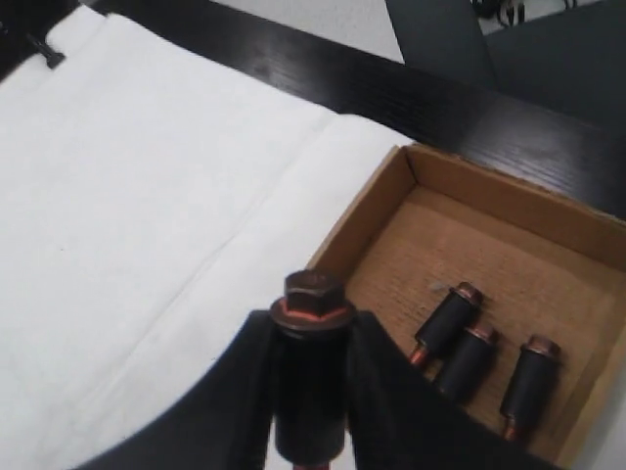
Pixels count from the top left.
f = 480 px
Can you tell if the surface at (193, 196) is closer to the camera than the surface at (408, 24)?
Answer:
Yes.
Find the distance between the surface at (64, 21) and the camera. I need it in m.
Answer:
0.580
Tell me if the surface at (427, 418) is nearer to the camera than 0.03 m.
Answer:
No.
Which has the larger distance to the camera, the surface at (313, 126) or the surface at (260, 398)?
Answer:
surface at (313, 126)
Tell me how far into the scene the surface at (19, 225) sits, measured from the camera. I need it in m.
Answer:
0.435
